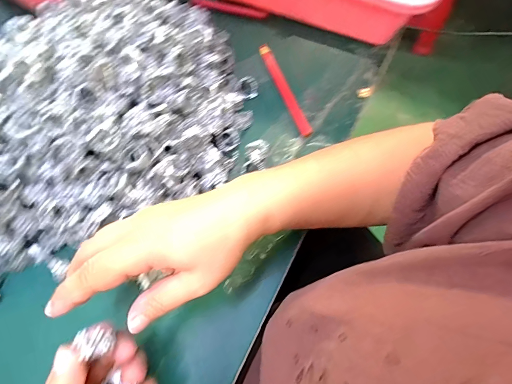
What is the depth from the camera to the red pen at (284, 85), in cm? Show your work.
Edges: (261, 45), (308, 136)
Actual span across the view ≈ 12.3 cm
Span in pixels = √((308 − 261)² + (136 − 45)²) = 102 px
Focal length ≈ 310 px
Distance = focal length × actual span ÷ span in pixels = 310 × 12.3 ÷ 102 = 37.4 cm
